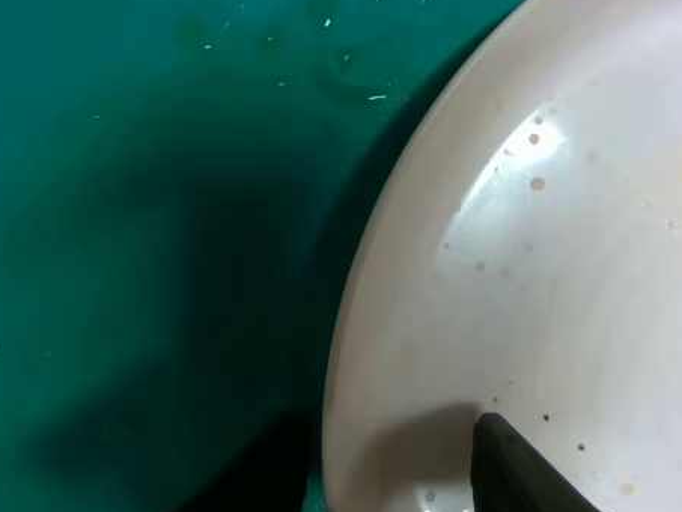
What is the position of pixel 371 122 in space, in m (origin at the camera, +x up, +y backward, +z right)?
(0.025, -0.092, 0.006)

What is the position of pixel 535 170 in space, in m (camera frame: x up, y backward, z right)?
(0.016, -0.090, 0.037)

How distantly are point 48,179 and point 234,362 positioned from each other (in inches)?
1.80

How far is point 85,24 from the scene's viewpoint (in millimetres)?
89

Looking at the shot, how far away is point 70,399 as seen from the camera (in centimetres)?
9.4

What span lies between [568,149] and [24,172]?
0.323ft

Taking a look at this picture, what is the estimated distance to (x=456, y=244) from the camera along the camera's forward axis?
0.09 m

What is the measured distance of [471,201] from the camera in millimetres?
89

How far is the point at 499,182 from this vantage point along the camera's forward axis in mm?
90

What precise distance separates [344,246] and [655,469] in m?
0.08

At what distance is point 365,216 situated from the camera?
0.308 ft

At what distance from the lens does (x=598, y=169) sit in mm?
92

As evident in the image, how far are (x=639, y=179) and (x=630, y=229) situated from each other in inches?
0.40

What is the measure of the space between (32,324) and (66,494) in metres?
0.03

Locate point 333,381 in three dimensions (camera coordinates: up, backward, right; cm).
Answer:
(-2.3, -8.9, -0.1)

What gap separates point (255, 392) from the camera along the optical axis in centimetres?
9.6

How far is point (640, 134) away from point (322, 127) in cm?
6.2

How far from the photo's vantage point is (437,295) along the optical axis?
90 mm
